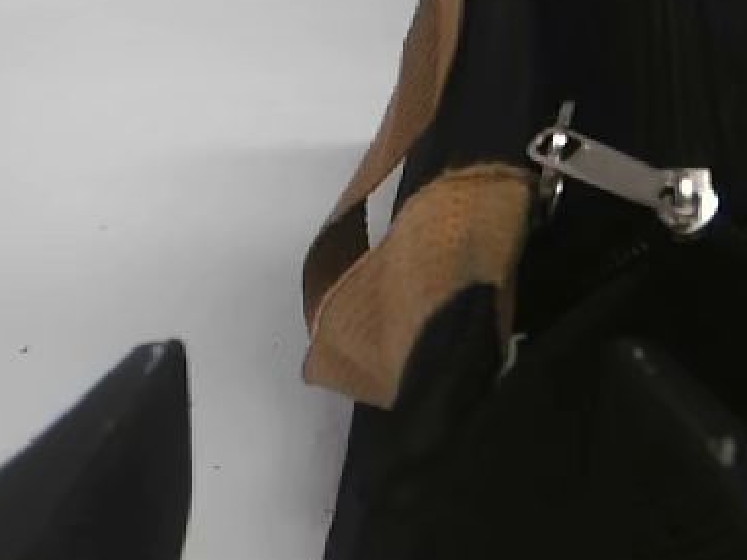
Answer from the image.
### left/right + up/down from the gripper's centerline to the black bag @ (690, 417)
right: 2.8 centimeters and up: 1.5 centimeters

